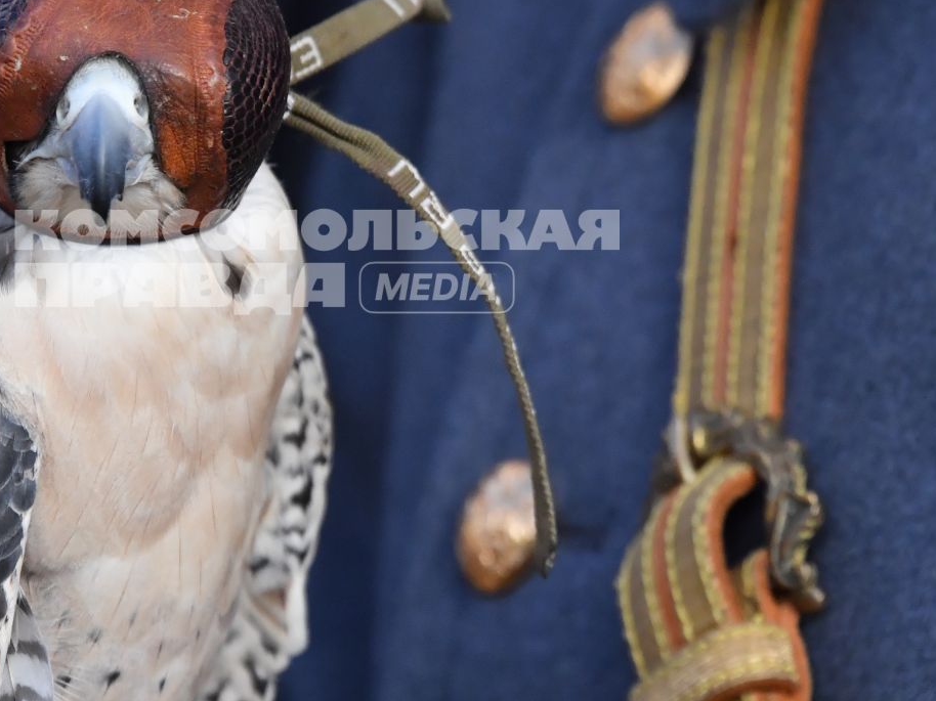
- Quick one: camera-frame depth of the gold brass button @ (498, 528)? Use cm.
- Looks like 35.7 cm.
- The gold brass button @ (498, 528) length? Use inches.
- It's 0.9 in long.
